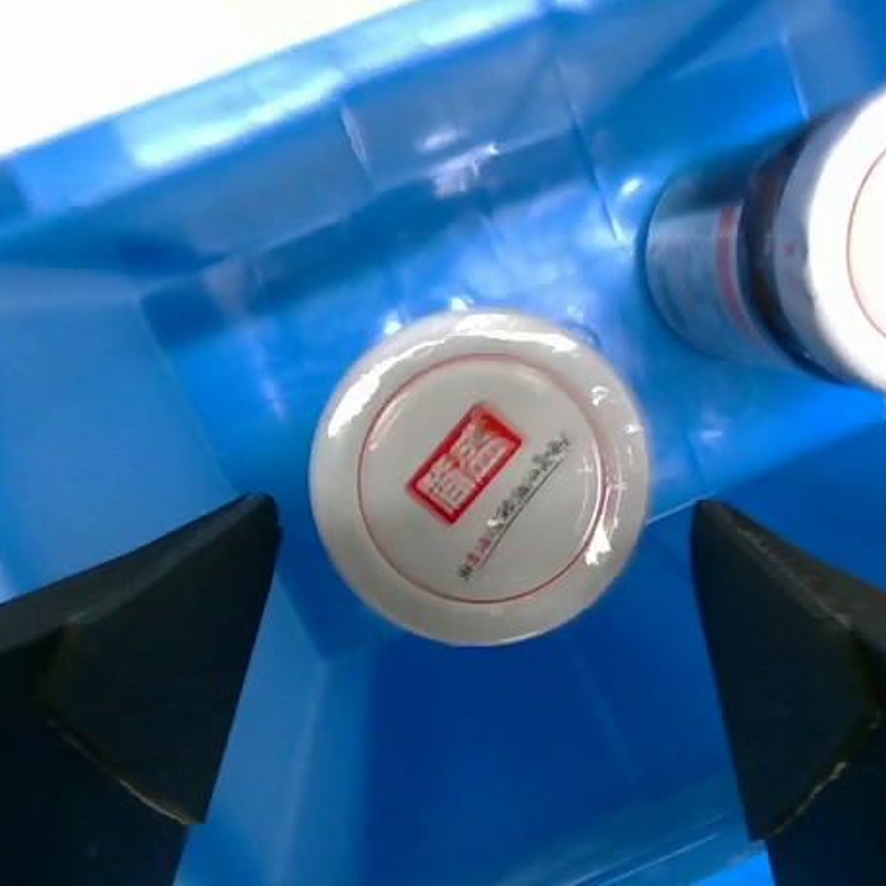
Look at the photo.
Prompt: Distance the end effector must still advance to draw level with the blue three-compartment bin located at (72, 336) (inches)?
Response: Counting only the direction the gripper points, the blue three-compartment bin located at (72, 336) is ahead of the jaw tips by 1.6 inches.

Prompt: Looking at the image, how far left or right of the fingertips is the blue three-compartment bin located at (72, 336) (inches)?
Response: Measured left/right from the fingertips, the blue three-compartment bin located at (72, 336) sits 3.6 inches left.

